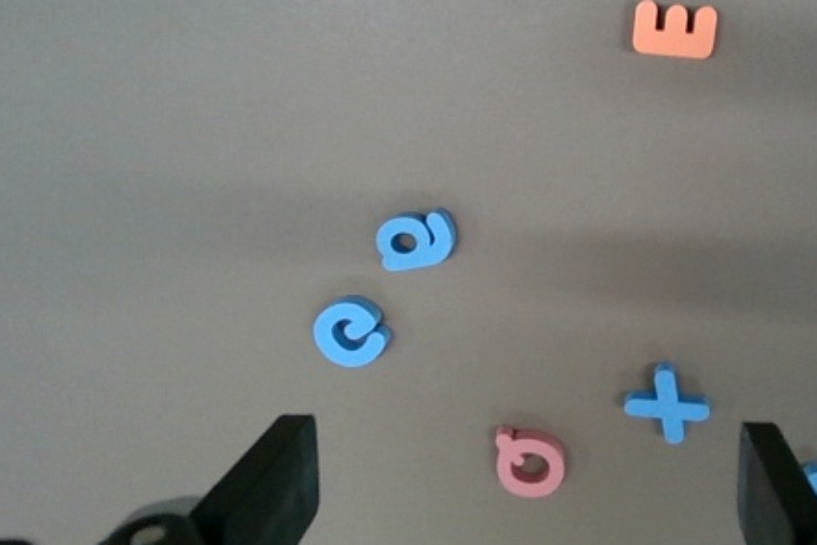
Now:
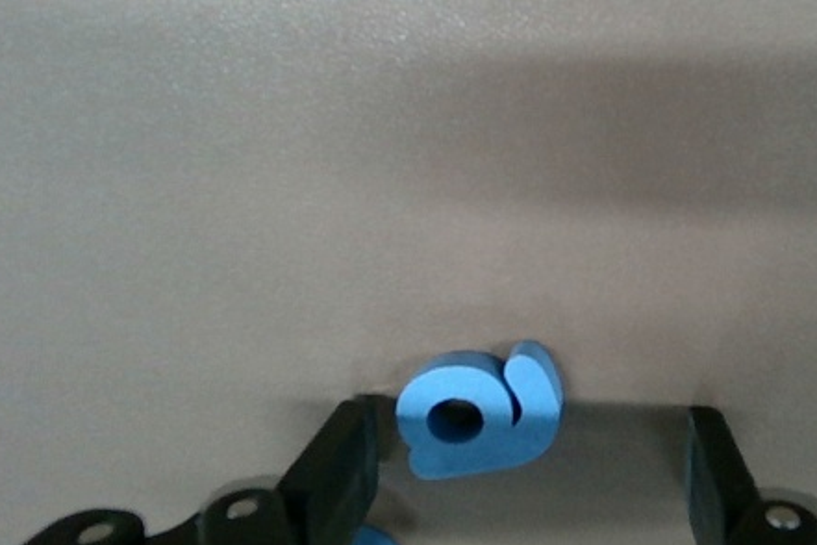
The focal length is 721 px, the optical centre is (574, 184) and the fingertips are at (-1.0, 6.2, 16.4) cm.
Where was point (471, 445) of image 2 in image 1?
[411, 254]
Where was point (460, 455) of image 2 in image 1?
[406, 258]
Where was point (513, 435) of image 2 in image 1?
[431, 250]
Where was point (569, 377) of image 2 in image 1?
[458, 226]
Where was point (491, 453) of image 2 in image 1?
[421, 258]
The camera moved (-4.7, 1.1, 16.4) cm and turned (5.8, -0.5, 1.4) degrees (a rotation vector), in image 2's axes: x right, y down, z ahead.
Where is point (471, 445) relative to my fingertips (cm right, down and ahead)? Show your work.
Match in image 1: (411, 254)
Lens distortion: small
Corrected for the turn = (411, 254) rotated by (-5.8, 0.5, -1.4) degrees = (418, 332)
Shift in y = 332 - 445 = -113 px
Pixels from centre = 332 - 184 = 148 px
Depth = (focal length * move down - pixels from centre * move ahead) / shift = (721 * 1.1 - 148 * 16.4) / (-113) = (793.1 - 2427.2) / (-113) = -1634.1 / (-113) = 14.5 cm
Right of the camera = (x - centre x) * depth / focal length = (471 - 574) * 14.5 / 721 = -2.1 cm
Down from the camera = (y - centre y) * depth / focal length = (445 - 184) * 14.5 / 721 = 5.2 cm
From the fingertips = (right, down, depth) - fingertips = (-2.1, 5.2, 14.5) - (-1.0, 6.2, 16.4) = (-1.1, -1.0, -1.9) cm
Is that point where the fingertips would close? maybe
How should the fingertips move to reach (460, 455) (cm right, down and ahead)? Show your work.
Match in image 1: (406, 258)
Lens distortion: small
Corrected for the turn = (406, 258) rotated by (-5.8, 0.5, -1.4) degrees = (413, 337)
Shift in y = 337 - 455 = -118 px
Pixels from centre = 337 - 184 = 153 px
Depth = (focal length * move down - pixels from centre * move ahead) / shift = (721 * 1.1 - 153 * 16.4) / (-118) = (793.1 - 2509.2) / (-118) = -1716.1 / (-118) = 14.5 cm
Right of the camera = (x - centre x) * depth / focal length = (460 - 574) * 14.5 / 721 = -2.3 cm
Down from the camera = (y - centre y) * depth / focal length = (455 - 184) * 14.5 / 721 = 5.5 cm
From the fingertips = (right, down, depth) - fingertips = (-2.3, 5.5, 14.5) - (-1.0, 6.2, 16.4) = (-1.3, -0.7, -1.9) cm
Is that point where the fingertips would close? yes
